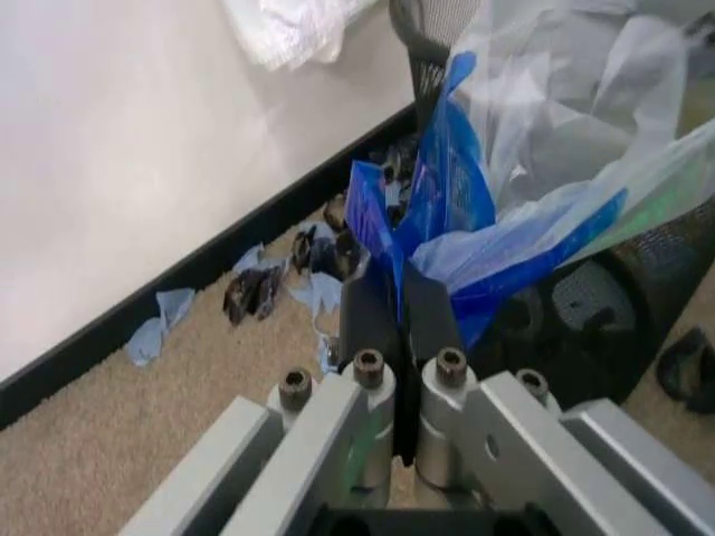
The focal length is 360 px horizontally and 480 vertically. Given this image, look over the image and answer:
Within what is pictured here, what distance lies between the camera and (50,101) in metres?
0.374

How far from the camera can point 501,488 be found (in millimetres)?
70

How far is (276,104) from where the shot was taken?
0.486 metres

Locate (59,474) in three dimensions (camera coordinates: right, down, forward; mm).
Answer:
(-361, 184, 433)

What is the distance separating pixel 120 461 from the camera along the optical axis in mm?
423

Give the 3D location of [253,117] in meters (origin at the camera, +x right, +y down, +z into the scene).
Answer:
(-0.139, -0.154, 0.480)

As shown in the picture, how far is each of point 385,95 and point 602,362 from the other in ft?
1.291

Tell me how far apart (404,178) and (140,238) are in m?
0.377

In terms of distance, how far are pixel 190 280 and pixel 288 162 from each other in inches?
7.69

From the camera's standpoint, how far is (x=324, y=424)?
0.220ft

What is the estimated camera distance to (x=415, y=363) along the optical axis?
8.7 centimetres

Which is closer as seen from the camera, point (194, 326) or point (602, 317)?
point (602, 317)

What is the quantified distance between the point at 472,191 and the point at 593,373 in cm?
28.9

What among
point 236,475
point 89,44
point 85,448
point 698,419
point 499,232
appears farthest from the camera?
point 85,448

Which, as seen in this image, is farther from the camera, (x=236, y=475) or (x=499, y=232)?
(x=499, y=232)

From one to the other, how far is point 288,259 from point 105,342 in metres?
0.273

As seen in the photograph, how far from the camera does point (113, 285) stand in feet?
1.600

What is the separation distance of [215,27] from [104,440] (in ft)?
1.312

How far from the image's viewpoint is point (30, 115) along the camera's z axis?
37.2 centimetres

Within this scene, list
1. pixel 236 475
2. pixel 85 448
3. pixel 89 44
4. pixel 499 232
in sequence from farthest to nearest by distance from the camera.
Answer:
pixel 85 448, pixel 89 44, pixel 499 232, pixel 236 475

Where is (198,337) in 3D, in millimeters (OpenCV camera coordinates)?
(-221, 69, 501)

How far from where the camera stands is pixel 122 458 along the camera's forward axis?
42.5 centimetres

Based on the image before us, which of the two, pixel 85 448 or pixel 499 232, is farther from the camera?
pixel 85 448
